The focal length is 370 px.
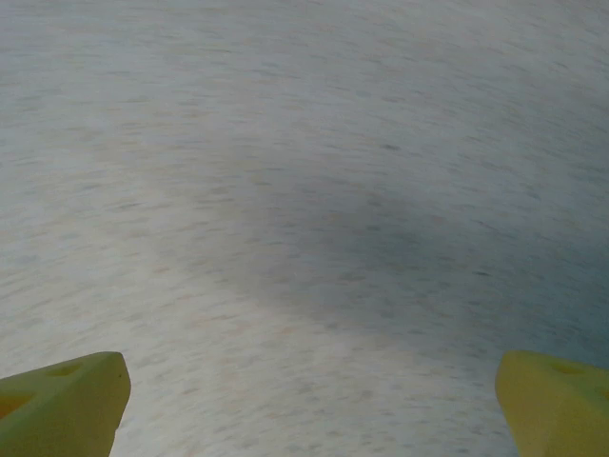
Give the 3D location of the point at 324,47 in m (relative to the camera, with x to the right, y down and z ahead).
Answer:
(0.014, -0.140, 0.281)

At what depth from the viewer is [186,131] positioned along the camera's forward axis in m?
0.26

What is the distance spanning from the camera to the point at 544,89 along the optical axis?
278 millimetres

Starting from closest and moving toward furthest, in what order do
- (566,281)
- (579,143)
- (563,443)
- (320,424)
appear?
(563,443) < (320,424) < (566,281) < (579,143)

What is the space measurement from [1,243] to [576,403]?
0.945ft

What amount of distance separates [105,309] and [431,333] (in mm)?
195

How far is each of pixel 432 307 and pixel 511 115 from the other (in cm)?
15.7

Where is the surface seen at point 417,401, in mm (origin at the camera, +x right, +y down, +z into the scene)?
(64, 96, 211)

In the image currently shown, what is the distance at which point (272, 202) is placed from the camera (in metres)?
0.24

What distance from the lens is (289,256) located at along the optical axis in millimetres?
233

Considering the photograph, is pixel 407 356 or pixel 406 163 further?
pixel 406 163

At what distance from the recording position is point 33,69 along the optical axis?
26.5 centimetres

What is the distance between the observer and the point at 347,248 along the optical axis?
236mm

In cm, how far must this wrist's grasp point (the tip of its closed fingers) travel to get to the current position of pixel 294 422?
13.3

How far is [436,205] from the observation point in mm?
247

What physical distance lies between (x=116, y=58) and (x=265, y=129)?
0.410 ft

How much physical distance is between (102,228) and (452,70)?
0.891 ft

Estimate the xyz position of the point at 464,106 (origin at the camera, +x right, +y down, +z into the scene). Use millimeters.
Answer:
(116, -92, 271)

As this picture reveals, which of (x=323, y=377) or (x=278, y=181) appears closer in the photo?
(x=323, y=377)

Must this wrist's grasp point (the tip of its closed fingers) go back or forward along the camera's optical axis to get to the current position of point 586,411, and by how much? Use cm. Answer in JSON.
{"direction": "back", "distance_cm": 2.8}

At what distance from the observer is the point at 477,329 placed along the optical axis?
8.84 inches

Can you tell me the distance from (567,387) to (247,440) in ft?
0.58

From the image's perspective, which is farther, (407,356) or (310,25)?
(310,25)

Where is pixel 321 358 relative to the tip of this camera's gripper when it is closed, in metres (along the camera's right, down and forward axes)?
(0.007, 0.039, 0.123)

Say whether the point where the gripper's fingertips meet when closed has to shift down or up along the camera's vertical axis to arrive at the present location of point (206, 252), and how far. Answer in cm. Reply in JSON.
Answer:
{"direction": "up", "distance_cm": 2.2}

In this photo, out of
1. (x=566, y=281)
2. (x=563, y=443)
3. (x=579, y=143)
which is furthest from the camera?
(x=579, y=143)

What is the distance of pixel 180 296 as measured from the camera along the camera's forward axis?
8.78 inches
